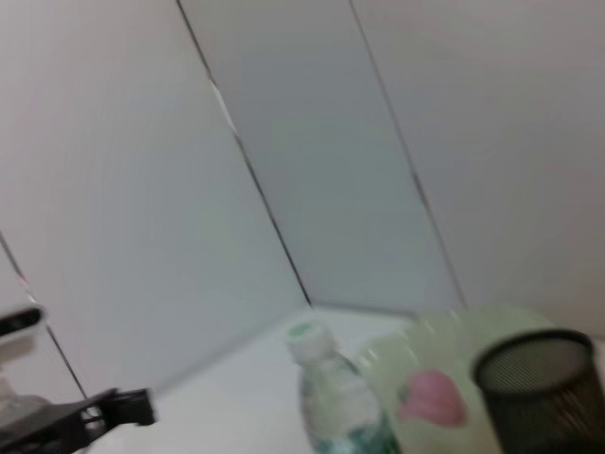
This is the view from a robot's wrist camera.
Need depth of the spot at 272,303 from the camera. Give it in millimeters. Relative to the camera, the spot at 272,303 sits at a depth of 1039 mm.
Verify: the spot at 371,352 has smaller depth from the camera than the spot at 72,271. yes
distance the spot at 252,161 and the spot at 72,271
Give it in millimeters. The spot at 72,271 lies at a distance from the spot at 252,161 of about 343 mm.
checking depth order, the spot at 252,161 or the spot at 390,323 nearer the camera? Of the spot at 252,161 and the spot at 390,323, the shallower in depth is the spot at 390,323.
